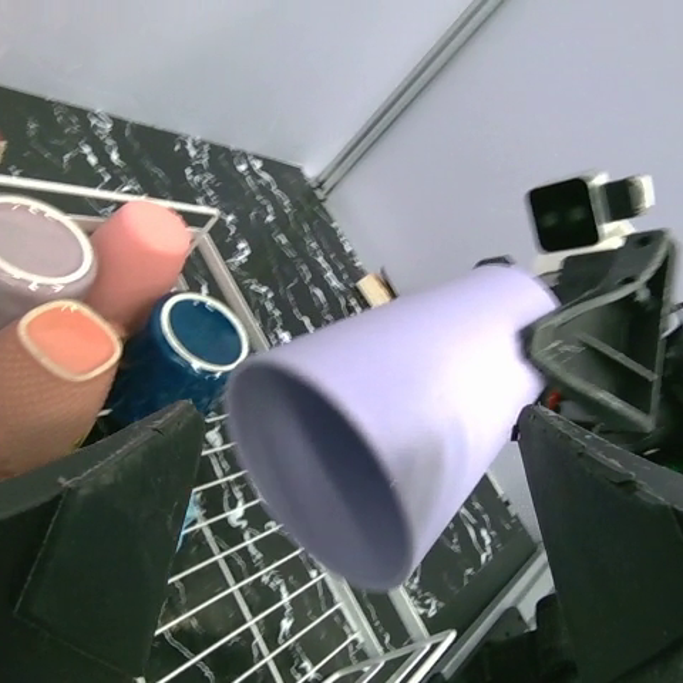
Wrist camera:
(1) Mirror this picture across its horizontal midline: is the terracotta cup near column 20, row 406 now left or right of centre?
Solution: Left
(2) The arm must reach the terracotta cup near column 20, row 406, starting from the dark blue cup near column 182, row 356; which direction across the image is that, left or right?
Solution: Left
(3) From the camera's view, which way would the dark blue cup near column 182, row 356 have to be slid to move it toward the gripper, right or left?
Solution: Right
